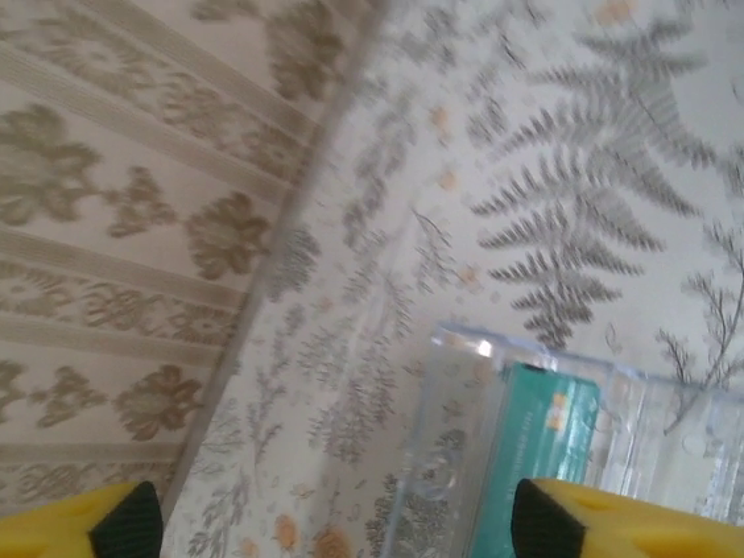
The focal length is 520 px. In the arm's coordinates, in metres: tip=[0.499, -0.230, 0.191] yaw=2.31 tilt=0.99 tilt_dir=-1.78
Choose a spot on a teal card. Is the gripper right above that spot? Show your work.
Teal card: at (509, 461)
Spot straight below the gripper: (506, 490)
Offset right in the image ≈ 0.000 m
Offset up in the image ≈ 0.008 m
Image right, in the arm's axes = (cos(yaw), sin(yaw)) = (cos(2.31), sin(2.31)) = (-0.674, 0.739)
Image up, in the arm's axes = (-sin(yaw), cos(yaw)) = (-0.739, -0.674)
Move = offset right * image right + offset up * image up = 0.000 * (-0.674, 0.739) + 0.008 * (-0.739, -0.674) = (-0.006, -0.005) m
Goal = tip + move = (0.499, -0.230) + (-0.006, -0.005) = (0.493, -0.235) m
Length of the move = sqrt((-0.006)^2 + (-0.005)^2) = 0.008 m
Lined up (within 0.02 m)? 0.008 < 0.02, so yes
